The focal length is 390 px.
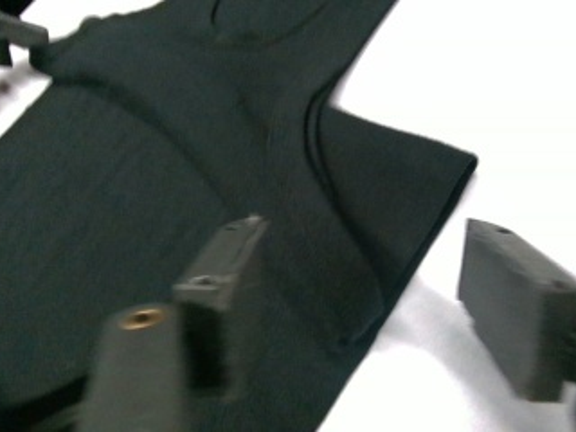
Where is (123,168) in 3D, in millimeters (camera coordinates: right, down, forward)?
(-100, -29, 248)

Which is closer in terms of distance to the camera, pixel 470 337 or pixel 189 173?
pixel 470 337

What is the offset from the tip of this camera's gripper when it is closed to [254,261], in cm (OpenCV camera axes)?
(-2.7, 0.2, -2.0)

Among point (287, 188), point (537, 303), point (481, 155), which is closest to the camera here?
point (537, 303)

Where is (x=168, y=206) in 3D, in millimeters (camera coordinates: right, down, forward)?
(-62, -5, 211)

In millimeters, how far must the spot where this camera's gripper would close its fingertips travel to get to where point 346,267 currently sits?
36

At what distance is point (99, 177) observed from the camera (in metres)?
0.257

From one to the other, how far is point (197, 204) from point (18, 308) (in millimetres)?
132

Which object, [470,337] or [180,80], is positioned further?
[180,80]

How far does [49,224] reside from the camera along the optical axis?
26.3cm

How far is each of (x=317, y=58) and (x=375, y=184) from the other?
0.088 metres

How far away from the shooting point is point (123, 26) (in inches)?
12.88

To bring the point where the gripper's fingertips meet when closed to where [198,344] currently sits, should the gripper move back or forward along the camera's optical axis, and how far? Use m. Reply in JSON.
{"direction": "back", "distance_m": 0.038}

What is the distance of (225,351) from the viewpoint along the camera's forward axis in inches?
2.84

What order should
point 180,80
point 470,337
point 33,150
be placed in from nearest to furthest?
point 470,337 < point 180,80 < point 33,150

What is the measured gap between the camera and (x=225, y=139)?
21.2cm

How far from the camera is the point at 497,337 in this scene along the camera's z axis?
78 mm

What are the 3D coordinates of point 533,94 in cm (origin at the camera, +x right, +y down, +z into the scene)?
(9.4, -4.6, 14.1)

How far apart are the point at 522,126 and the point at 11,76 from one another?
1.583ft

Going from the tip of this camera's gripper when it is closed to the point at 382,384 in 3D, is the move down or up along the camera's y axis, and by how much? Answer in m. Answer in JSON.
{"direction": "down", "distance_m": 0.046}

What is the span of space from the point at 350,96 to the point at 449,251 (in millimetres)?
92

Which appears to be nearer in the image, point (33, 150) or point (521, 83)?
point (521, 83)

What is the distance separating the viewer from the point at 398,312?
13.1 cm

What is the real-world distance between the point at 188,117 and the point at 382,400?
0.612ft

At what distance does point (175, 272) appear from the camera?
18.6 centimetres

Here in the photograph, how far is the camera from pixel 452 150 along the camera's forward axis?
5.71 inches

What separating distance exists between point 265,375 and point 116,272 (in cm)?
10.8
